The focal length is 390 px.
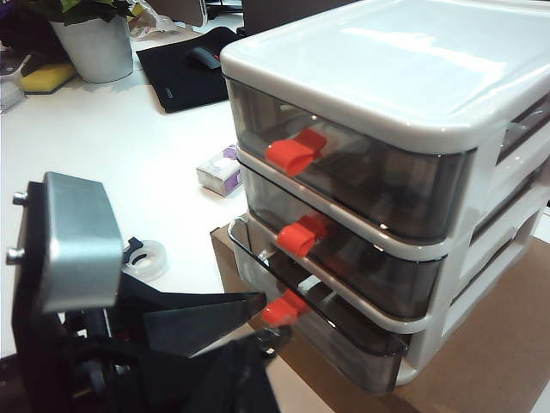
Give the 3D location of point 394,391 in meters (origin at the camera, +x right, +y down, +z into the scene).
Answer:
(0.062, 0.101, 0.213)

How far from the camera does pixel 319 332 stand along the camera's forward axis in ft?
0.715

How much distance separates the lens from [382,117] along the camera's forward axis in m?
0.132

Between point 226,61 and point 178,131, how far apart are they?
1.665 feet

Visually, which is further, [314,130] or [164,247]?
[164,247]

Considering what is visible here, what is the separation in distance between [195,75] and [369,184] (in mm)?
733

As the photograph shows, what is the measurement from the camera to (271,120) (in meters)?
0.186

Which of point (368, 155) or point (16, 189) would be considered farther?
point (16, 189)

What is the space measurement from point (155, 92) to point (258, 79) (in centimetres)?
70.5

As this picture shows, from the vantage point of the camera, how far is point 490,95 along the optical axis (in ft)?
0.442

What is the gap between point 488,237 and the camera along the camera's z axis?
0.210 meters

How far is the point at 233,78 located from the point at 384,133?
9.0 cm

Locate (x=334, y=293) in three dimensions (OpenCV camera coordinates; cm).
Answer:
(3.0, 4.8, 21.4)

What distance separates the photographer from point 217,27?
3.394ft

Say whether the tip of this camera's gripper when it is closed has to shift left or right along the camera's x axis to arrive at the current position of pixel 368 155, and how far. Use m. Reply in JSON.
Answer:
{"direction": "right", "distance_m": 0.043}

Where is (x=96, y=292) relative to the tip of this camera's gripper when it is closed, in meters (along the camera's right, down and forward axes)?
(-0.052, -0.008, 0.035)

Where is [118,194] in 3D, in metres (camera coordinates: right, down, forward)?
(-0.221, -0.014, 0.537)

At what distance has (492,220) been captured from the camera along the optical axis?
0.712 ft

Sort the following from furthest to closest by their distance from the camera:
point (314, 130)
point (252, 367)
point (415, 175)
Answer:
point (314, 130), point (415, 175), point (252, 367)

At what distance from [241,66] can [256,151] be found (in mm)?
45

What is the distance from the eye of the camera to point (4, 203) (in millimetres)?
538

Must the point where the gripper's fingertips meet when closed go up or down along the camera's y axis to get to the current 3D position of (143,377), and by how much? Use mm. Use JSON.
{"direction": "down", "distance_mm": 33}

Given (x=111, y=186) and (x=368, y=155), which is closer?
(x=368, y=155)

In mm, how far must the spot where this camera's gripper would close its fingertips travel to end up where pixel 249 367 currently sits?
10

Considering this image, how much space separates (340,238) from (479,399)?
0.116 metres

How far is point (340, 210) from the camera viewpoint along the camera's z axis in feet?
0.565

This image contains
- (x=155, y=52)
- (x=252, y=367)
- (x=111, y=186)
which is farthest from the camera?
(x=155, y=52)
